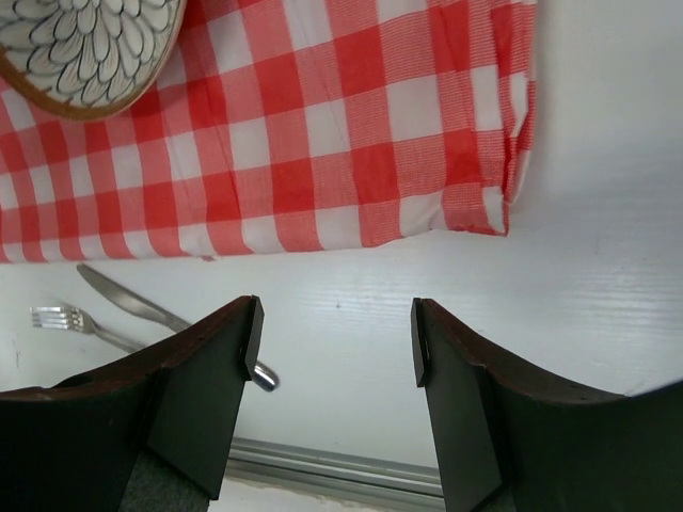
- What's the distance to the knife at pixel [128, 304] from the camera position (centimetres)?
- Approx. 38.4 cm
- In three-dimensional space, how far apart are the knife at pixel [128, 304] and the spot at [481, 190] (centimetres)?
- Approx. 33.1 cm
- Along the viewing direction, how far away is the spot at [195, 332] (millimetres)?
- Approx. 108 mm
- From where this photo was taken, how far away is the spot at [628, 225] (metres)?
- Approx. 0.220 m
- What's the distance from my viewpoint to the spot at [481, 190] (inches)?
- Approx. 8.4 in
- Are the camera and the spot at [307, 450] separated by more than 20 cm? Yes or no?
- Yes
